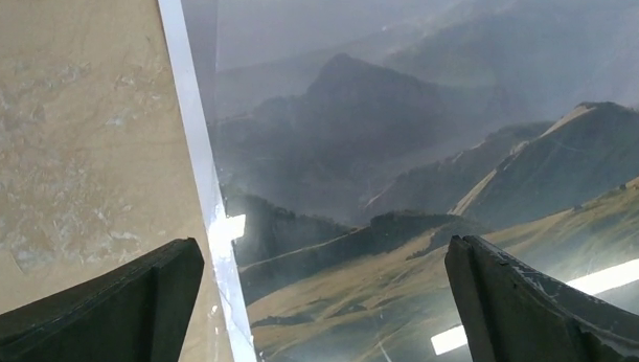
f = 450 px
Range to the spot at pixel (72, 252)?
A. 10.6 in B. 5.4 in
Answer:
A
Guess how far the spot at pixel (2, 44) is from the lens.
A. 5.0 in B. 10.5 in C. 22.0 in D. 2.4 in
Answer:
B
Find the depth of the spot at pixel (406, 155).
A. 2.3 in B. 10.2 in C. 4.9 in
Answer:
B
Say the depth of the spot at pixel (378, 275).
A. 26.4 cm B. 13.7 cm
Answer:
A
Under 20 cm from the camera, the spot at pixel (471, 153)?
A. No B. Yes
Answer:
A
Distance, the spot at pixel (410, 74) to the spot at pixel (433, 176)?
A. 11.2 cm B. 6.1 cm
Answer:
B
